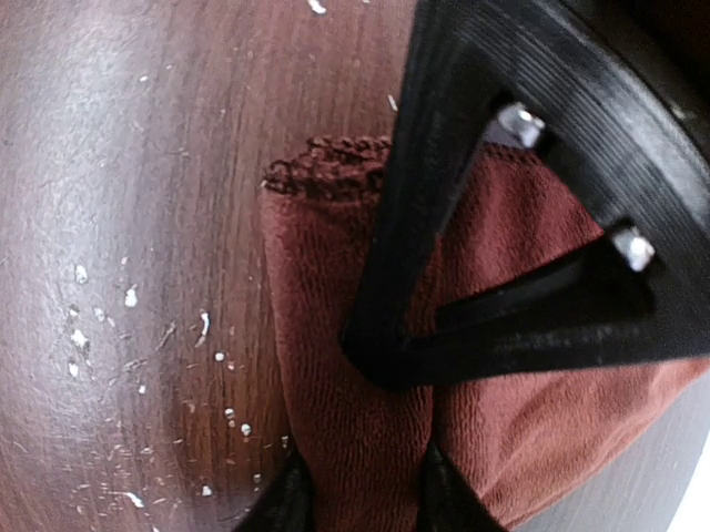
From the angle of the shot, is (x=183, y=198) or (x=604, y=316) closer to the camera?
(x=604, y=316)

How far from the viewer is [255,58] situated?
0.258 feet

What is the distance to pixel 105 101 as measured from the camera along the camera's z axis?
66mm

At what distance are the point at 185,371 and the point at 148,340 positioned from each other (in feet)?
0.038

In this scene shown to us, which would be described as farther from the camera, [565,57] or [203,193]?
[203,193]

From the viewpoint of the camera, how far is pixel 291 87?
8.3 centimetres

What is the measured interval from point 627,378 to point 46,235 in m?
0.197

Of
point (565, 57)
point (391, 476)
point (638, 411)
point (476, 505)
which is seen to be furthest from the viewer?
point (638, 411)

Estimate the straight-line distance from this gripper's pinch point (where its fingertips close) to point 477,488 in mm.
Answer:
37

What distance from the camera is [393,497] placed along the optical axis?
0.083 m

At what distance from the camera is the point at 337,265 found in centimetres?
8.3

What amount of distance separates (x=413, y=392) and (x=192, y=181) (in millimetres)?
71

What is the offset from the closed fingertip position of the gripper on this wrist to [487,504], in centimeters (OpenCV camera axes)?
(4.1, 2.7, 1.2)

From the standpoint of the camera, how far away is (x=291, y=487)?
0.236 feet

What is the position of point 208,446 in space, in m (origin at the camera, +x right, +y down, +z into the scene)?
(-0.039, 0.046, 0.083)

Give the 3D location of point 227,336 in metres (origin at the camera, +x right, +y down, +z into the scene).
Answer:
(-0.031, 0.017, 0.083)

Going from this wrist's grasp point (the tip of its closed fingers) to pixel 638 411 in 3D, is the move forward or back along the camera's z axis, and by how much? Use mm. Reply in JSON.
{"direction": "forward", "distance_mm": 35}

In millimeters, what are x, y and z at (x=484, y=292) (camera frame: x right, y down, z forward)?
(27, 6, 79)

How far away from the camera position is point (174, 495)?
0.079 m

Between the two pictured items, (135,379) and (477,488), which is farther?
(477,488)

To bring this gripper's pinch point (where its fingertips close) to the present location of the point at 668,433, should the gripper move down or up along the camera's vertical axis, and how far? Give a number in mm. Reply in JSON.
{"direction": "down", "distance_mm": 86}

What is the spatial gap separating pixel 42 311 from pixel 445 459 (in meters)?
0.102

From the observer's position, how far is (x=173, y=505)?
0.260 ft

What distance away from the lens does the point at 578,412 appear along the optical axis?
0.376 ft

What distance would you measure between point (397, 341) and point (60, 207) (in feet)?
0.263

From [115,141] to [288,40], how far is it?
48mm

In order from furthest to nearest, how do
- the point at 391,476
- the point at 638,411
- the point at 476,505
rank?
the point at 638,411 → the point at 391,476 → the point at 476,505
